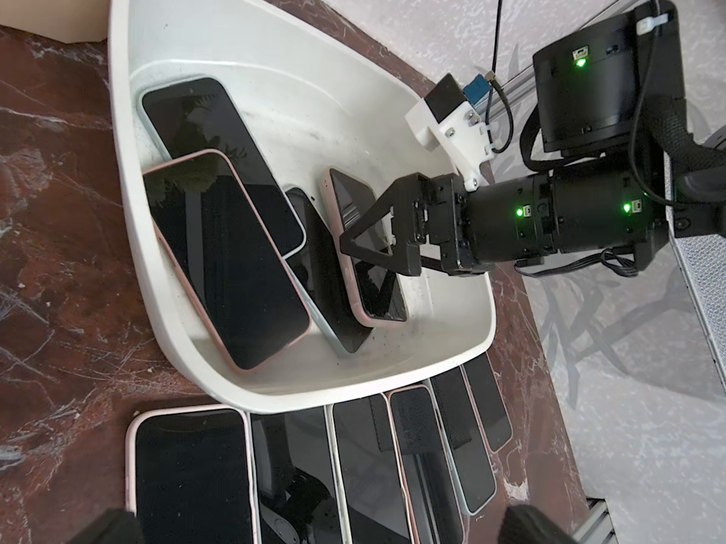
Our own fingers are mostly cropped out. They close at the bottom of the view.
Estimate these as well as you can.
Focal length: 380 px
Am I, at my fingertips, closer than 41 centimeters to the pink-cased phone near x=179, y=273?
Yes
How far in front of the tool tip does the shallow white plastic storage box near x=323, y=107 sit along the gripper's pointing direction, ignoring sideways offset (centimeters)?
About 37.8 centimeters
